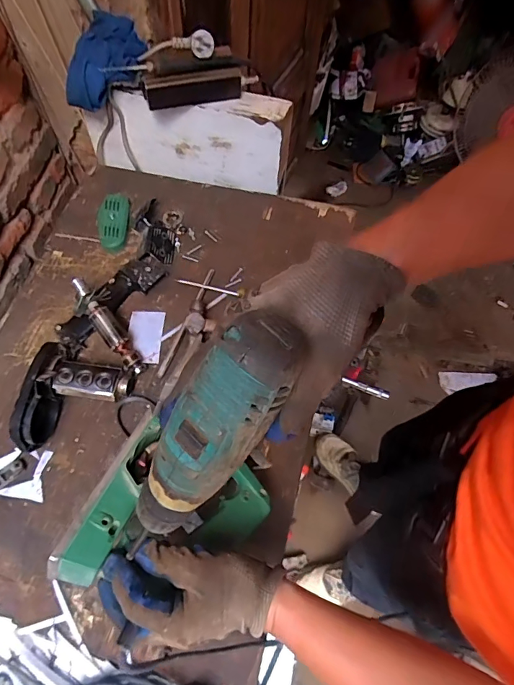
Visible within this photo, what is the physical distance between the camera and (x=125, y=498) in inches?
14.98

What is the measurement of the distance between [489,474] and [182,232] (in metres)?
0.531

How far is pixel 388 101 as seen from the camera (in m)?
1.806

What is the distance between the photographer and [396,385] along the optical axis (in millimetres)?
1442

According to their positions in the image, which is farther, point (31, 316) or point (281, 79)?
point (281, 79)

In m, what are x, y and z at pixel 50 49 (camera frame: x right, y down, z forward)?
(-0.379, -0.535, 0.764)

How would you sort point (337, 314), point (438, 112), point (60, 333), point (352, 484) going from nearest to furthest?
point (337, 314) → point (60, 333) → point (352, 484) → point (438, 112)

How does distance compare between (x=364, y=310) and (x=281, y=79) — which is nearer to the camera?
(x=364, y=310)

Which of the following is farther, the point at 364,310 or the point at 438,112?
the point at 438,112

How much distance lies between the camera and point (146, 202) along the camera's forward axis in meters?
0.705

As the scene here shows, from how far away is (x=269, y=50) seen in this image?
3.616 feet

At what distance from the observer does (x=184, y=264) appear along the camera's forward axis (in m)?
0.660

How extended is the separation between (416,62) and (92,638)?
86.24 inches

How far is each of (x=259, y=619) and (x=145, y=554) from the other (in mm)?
109

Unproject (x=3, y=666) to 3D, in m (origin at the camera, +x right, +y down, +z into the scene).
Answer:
(-0.272, 0.347, 0.438)

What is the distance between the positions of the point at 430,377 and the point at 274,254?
3.337ft

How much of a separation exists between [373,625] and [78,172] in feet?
3.528

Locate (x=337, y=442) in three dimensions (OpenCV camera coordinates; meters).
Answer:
(0.243, 0.304, 1.301)

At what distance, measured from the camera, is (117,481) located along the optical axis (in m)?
0.384

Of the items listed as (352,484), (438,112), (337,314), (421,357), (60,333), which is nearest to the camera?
(337,314)

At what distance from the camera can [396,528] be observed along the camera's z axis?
522mm

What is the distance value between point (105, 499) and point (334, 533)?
3.401ft

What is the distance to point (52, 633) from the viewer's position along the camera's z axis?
44.8 cm
